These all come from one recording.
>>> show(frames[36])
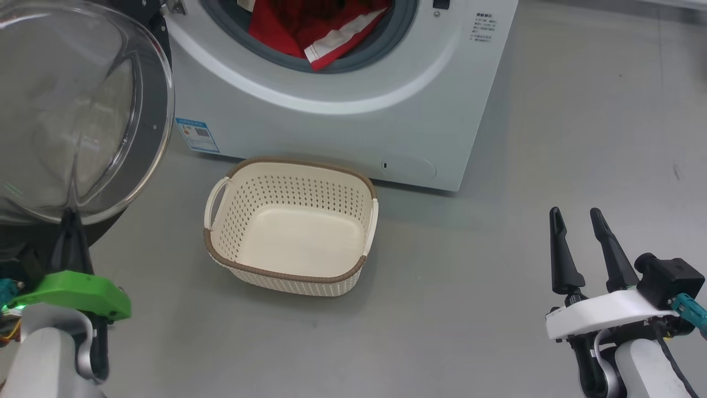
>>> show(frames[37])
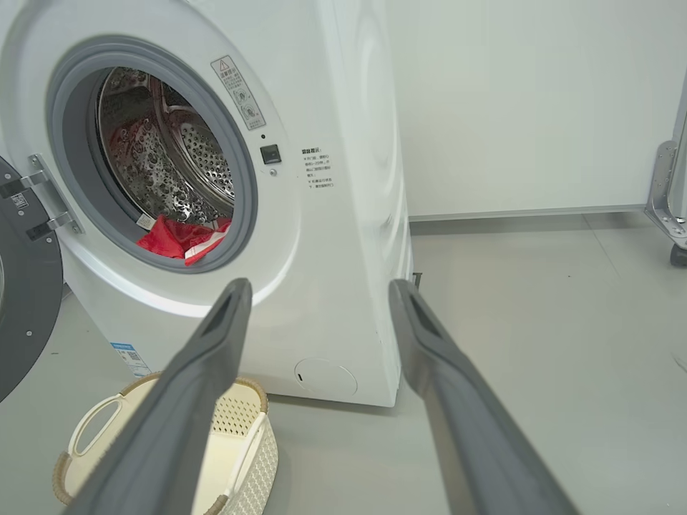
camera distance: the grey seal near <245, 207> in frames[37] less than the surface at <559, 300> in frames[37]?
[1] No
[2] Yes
2
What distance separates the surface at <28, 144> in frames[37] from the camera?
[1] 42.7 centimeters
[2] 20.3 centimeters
1
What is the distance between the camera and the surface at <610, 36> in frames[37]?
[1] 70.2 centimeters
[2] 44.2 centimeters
1
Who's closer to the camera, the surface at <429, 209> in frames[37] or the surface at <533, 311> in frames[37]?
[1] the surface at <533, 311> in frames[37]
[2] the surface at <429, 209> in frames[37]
1
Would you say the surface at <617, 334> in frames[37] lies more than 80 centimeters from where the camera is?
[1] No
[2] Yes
1
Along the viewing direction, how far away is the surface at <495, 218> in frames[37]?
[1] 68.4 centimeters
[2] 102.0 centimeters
2
